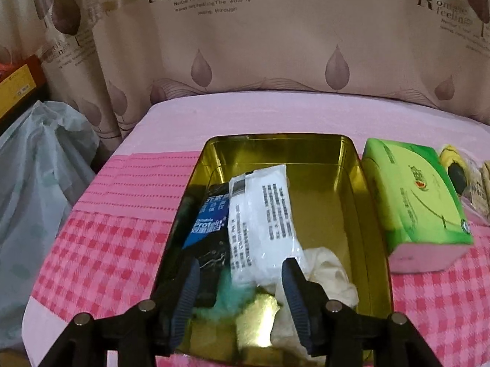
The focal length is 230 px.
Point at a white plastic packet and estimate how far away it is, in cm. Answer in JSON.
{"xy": [262, 224], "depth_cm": 17.6}
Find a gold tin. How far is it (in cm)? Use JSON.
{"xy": [372, 213], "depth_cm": 17.5}
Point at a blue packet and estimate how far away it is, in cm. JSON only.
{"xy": [211, 222], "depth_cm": 20.7}
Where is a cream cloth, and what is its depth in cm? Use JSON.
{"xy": [324, 275], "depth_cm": 15.9}
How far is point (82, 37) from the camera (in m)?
0.33
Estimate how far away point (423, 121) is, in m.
0.32
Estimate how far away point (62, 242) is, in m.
0.26
